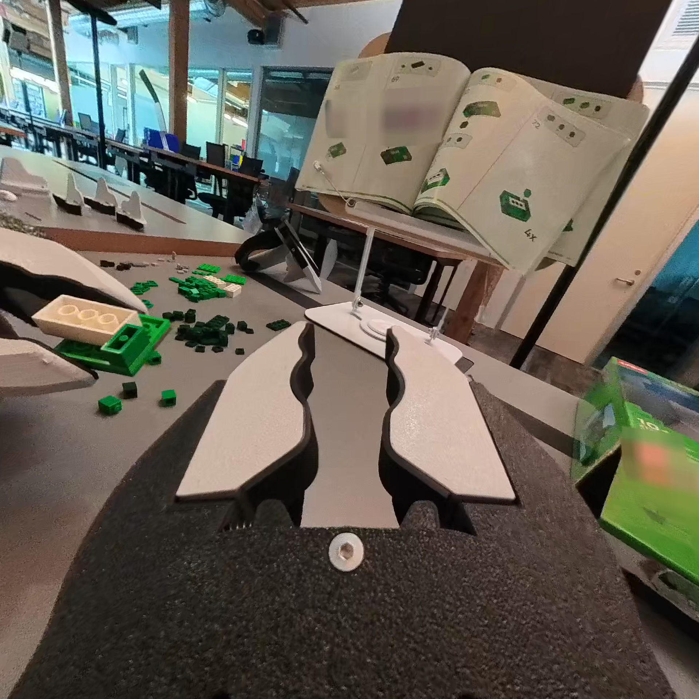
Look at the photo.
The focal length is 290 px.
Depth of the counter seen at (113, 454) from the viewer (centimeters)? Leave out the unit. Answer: 17.3
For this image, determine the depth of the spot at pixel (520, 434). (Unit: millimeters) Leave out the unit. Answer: 76
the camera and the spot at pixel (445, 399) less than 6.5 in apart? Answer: Yes
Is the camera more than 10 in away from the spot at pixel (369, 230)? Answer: Yes
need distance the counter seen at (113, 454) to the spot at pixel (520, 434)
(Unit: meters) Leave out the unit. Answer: 0.211
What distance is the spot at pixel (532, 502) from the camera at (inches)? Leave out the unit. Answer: 2.4
